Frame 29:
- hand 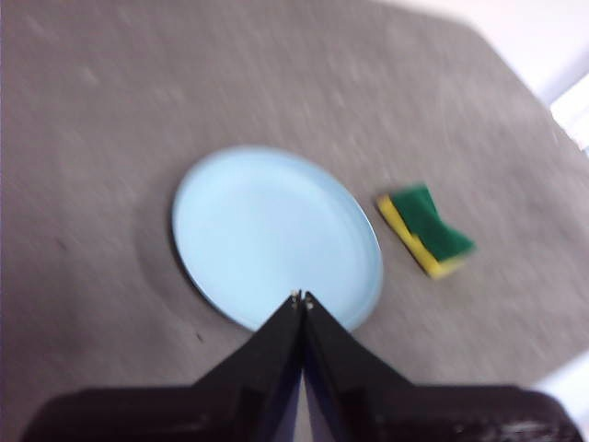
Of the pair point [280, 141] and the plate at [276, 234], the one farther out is point [280, 141].
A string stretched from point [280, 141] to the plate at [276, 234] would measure 13.8 cm.
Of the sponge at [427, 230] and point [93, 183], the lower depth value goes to point [93, 183].
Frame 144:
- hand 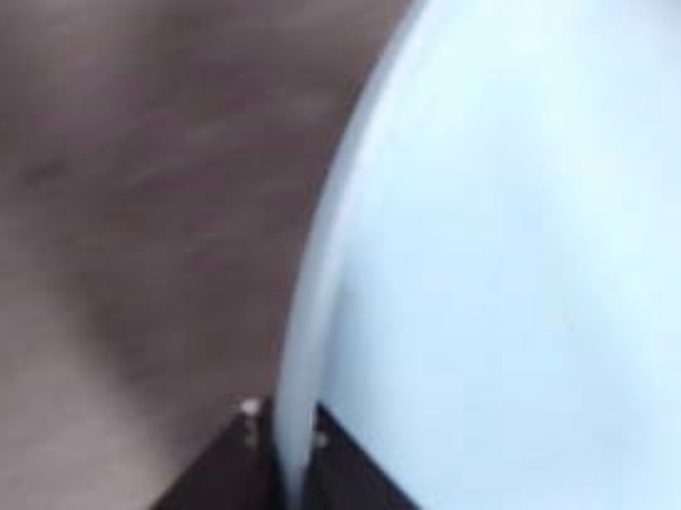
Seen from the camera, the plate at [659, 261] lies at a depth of 17.2 cm.
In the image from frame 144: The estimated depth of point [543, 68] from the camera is 16.0 cm.
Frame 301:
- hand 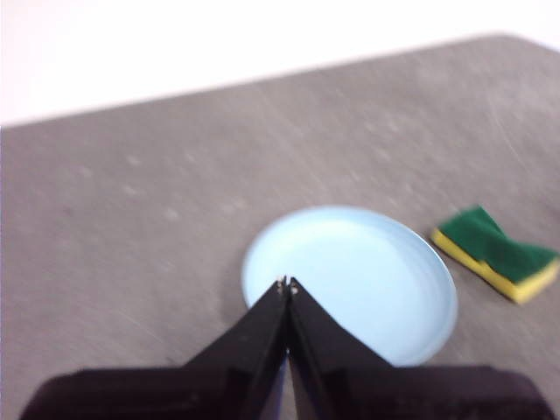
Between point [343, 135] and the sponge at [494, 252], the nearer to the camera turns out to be the sponge at [494, 252].
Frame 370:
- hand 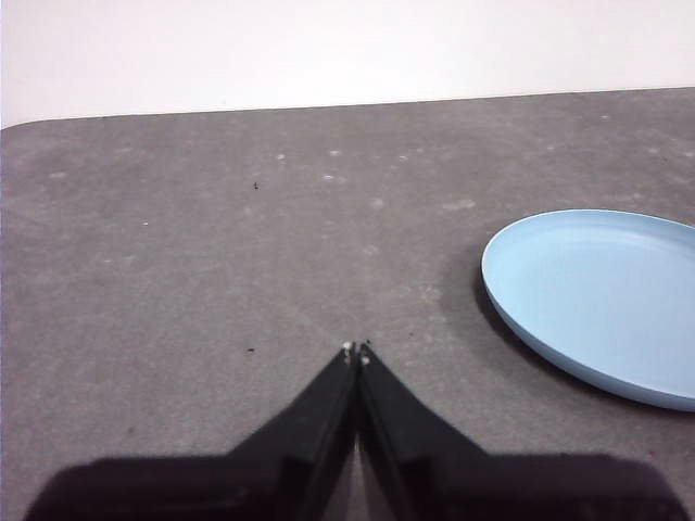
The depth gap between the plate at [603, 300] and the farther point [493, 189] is 16.9 cm.
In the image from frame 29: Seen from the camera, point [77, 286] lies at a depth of 30.0 cm.
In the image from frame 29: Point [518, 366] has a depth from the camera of 45.5 cm.
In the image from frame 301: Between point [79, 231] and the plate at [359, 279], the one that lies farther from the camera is point [79, 231].
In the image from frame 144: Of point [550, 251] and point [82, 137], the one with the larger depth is point [82, 137].
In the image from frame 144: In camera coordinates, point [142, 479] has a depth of 23.6 cm.
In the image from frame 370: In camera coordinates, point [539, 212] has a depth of 46.4 cm.
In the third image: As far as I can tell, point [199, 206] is 52.0 cm from the camera.
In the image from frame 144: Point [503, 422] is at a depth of 15.8 cm.
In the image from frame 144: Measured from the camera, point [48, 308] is 23.6 cm away.
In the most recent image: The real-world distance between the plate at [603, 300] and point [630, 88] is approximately 67.8 cm.
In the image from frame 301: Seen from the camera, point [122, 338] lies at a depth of 36.9 cm.
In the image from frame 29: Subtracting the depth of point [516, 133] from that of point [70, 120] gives -42.8 cm.
